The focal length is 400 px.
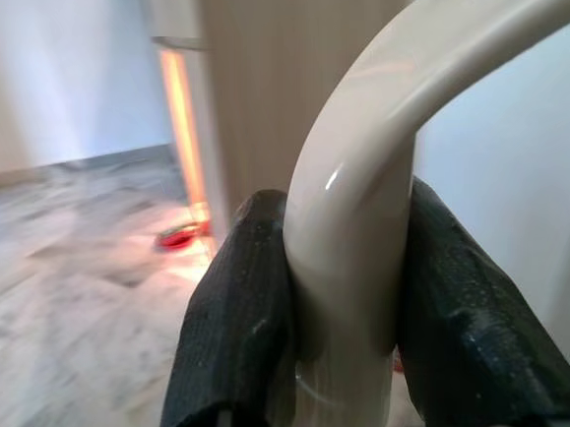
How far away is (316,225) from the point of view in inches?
2.41

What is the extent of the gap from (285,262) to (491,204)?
832 millimetres

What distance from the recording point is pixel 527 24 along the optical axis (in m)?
0.078

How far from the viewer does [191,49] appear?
876 mm

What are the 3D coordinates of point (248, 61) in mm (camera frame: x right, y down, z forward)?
(-74, -311, 805)

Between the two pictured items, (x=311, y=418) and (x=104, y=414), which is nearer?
(x=311, y=418)

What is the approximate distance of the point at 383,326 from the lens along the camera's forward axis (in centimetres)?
6.9

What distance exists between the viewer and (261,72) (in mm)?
819

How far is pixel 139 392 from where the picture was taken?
3.327ft

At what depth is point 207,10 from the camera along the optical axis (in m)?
0.758

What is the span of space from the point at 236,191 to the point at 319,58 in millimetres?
341

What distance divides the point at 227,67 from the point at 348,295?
0.806 meters

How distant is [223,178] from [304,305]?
0.830m

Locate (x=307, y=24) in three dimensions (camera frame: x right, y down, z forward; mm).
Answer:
(47, -392, 811)

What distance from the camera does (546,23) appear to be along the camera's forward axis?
3.08 inches

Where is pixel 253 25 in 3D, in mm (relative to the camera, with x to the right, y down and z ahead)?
(-63, -376, 784)

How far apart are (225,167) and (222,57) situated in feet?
0.746

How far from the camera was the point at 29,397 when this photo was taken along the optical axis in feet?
3.360

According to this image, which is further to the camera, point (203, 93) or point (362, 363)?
point (203, 93)

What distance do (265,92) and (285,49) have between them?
3.79 inches

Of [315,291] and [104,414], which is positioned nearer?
[315,291]
